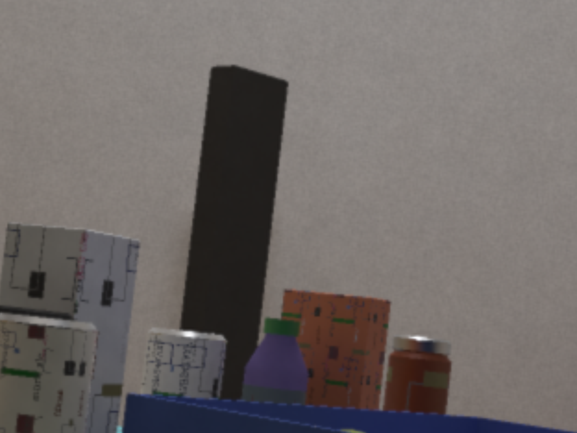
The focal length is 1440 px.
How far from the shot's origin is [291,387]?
1176 millimetres

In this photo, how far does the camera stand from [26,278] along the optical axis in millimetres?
1063

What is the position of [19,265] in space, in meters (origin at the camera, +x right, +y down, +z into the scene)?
(-0.200, 0.036, 1.067)

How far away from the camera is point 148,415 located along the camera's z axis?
99.6cm

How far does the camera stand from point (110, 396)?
1088 millimetres

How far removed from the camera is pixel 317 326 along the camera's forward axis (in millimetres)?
1238

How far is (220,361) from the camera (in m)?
1.188

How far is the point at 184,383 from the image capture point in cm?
116.5

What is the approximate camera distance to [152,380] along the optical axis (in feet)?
3.849

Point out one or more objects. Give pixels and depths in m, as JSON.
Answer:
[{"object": "can", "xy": [34, 415], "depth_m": 0.880}]
